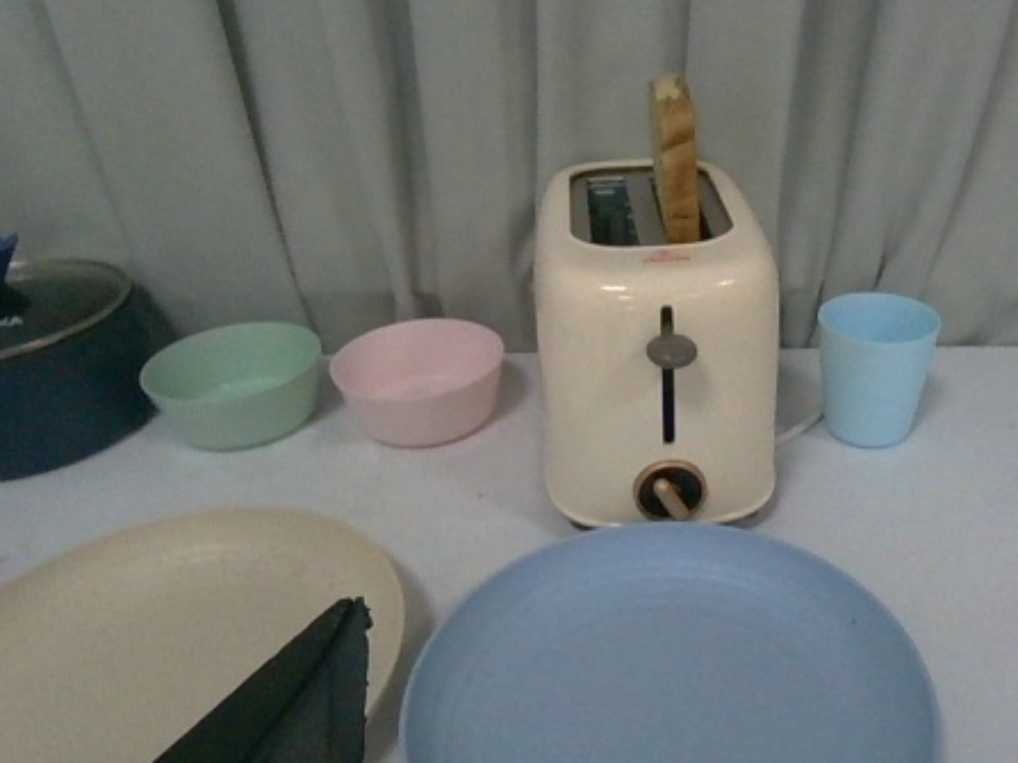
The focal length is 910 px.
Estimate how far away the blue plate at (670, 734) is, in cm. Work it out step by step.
Actual size ≈ 22.1 cm
Opposite edges: (401, 728), (939, 728)
Size in pixels = 939 − 401 = 538 px
Distance from the camera = focal length × actual size / size in pixels = 910 × 22.1 / 538 = 37.4 cm
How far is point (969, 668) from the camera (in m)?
0.429
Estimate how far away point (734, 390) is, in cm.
47.0
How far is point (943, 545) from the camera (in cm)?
50.7
